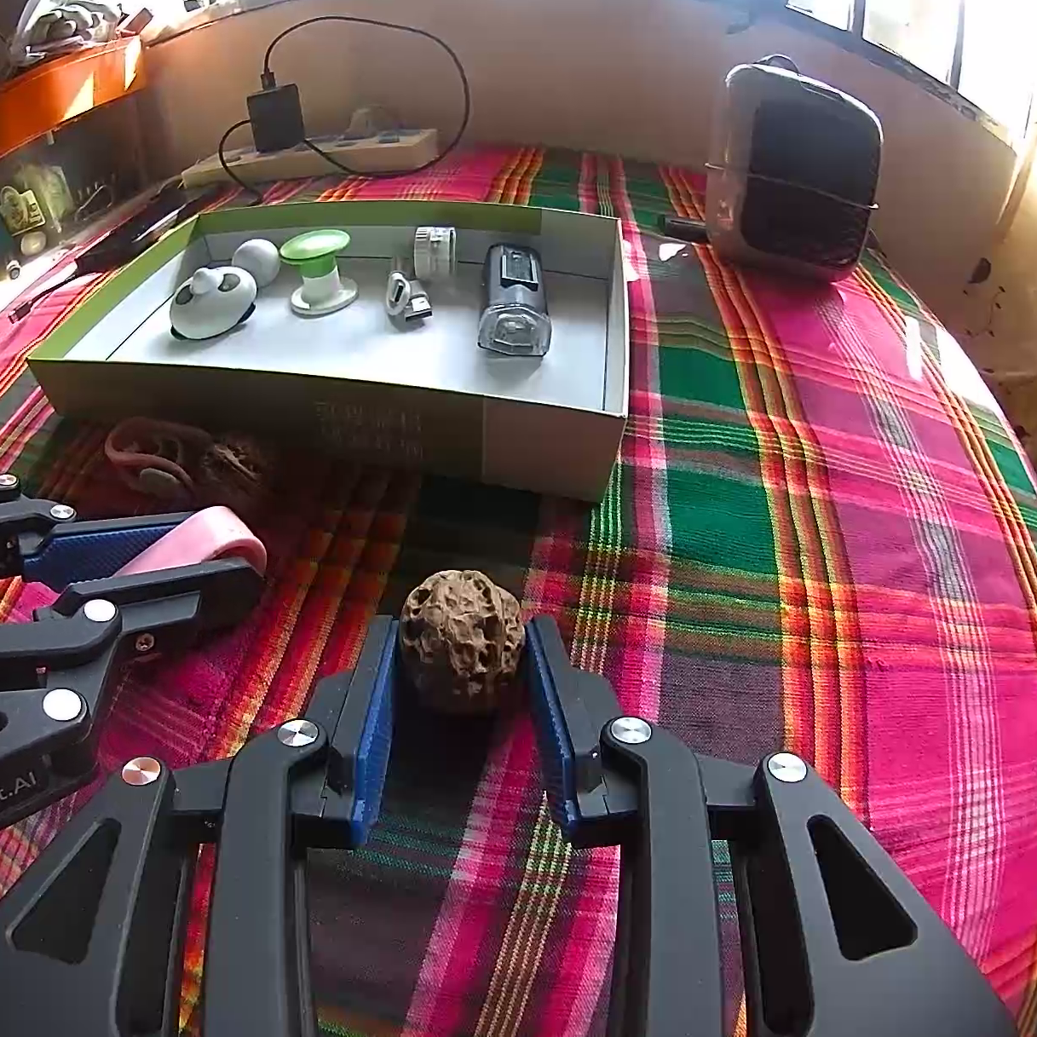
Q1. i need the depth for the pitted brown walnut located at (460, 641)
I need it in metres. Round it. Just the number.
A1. 0.10

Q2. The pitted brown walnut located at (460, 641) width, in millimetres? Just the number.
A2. 27

